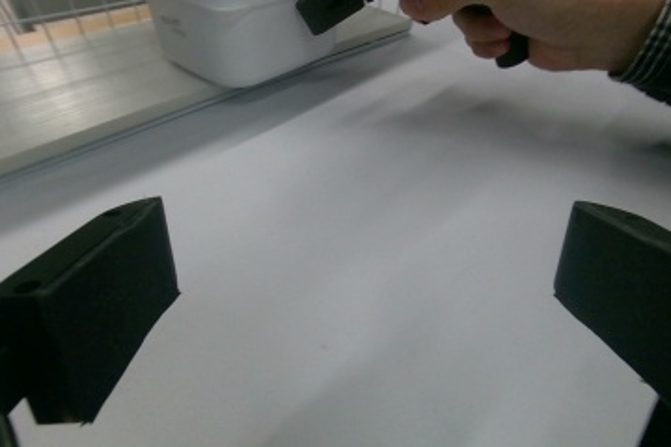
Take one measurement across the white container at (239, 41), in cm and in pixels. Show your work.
Actual size ~ 12.7 cm
Edge pixels: (161, 43), (332, 43)
Apparent size = 332 - 161 = 171 px
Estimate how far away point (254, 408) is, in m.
0.143
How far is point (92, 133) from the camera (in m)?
0.245
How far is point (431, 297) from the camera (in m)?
0.182
